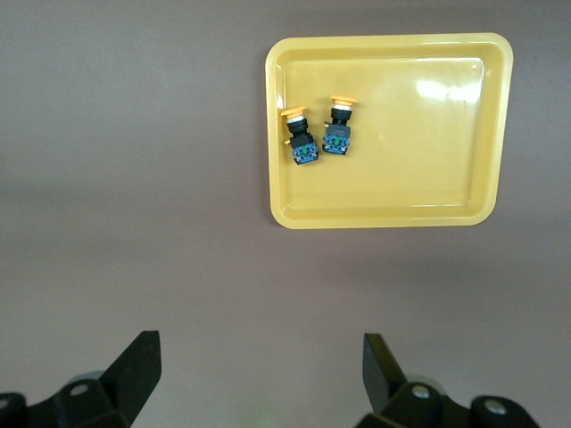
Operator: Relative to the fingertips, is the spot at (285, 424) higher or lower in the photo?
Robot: lower
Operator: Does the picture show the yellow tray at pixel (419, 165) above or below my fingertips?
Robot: above
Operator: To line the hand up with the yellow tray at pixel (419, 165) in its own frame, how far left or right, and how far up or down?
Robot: right by 8 in, up by 4 in
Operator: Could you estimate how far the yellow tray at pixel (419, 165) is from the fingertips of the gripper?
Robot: 17 in
